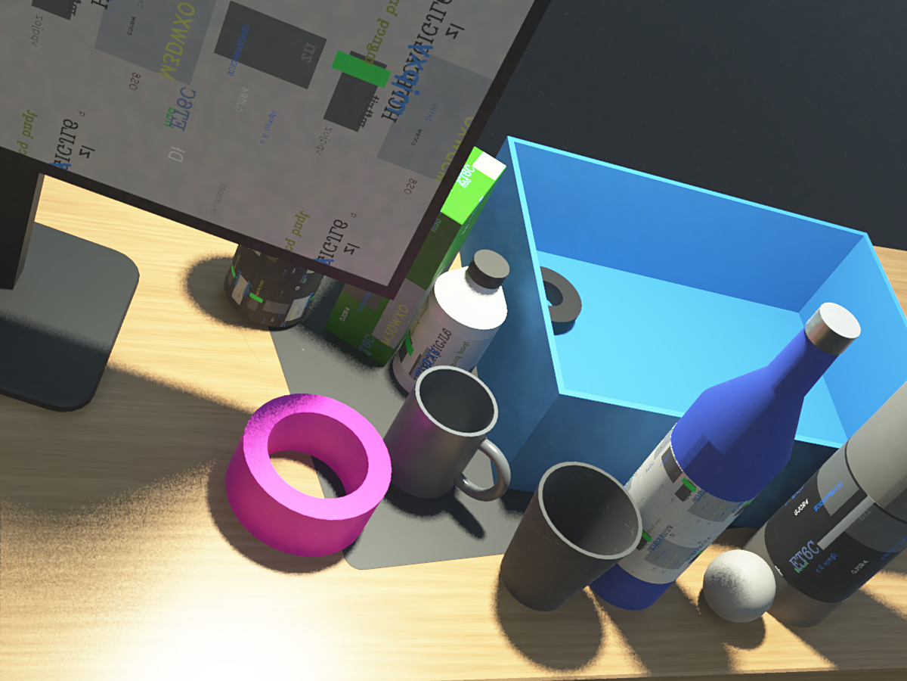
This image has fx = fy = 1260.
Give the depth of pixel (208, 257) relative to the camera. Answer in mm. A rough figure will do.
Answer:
1058 mm.
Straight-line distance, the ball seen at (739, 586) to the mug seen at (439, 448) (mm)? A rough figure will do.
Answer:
261 mm.
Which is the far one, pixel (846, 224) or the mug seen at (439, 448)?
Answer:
Pixel (846, 224).
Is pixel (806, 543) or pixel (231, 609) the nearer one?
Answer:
Pixel (231, 609).
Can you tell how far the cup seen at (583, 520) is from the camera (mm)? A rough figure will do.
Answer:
959 mm.
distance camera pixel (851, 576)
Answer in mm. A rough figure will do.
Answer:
990 mm.
